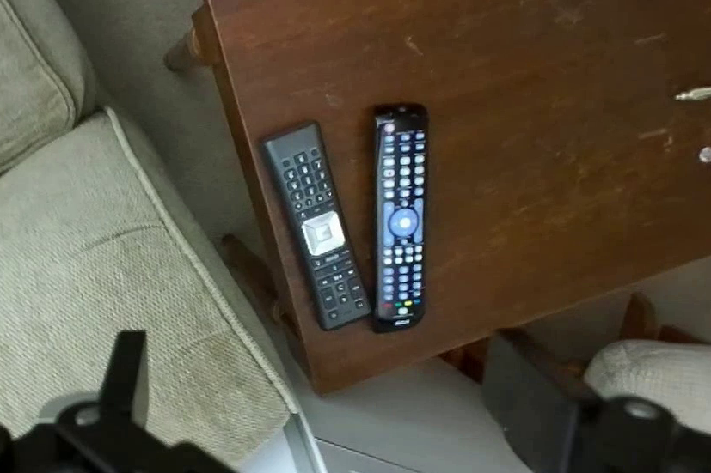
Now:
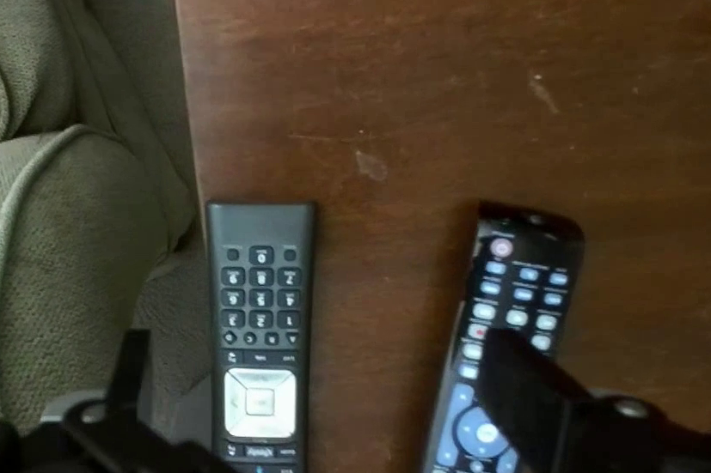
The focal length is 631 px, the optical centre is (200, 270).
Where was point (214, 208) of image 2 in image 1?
[268, 142]
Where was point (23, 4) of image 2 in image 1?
[62, 31]
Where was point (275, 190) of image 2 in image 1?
[287, 124]
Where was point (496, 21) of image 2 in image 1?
[384, 13]
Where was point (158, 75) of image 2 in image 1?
[110, 54]
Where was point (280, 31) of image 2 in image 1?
[275, 36]
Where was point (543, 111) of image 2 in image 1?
[415, 55]
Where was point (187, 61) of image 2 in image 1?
[228, 61]
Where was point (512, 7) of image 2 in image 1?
[390, 4]
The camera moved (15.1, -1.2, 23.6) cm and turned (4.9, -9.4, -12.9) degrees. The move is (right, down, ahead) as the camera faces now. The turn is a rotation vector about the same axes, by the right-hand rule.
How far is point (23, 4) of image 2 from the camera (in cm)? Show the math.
Match in image 1: (62, 31)
Lens distortion: small
With the camera's turn undone = (62, 31) rotated by (-4.9, 9.4, 12.9) degrees = (217, 82)
Parallax in x = 217 − 23 = 194 px
Pixels from centre = 217 − 200 = 17 px
Depth = (focal length × move right − pixels from centre × move ahead) / parallax = (631 × 15.1 − 17 × 23.6) / 194 = (9528.1 − 401.2) / 194 = 9126.9 / 194 = 47.0 cm
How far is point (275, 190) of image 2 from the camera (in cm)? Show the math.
Match in image 1: (287, 124)
Lens distortion: small
With the camera's turn undone = (287, 124) rotated by (-4.9, 9.4, 12.9) degrees = (419, 210)
Parallax in x = 419 − 275 = 144 px
Pixels from centre = 419 − 200 = 219 px
Depth = (focal length × move right − pixels from centre × move ahead) / parallax = (631 × 15.1 − 219 × 23.6) / 144 = (9528.1 − 5168.4) / 144 = 4359.7 / 144 = 30.3 cm
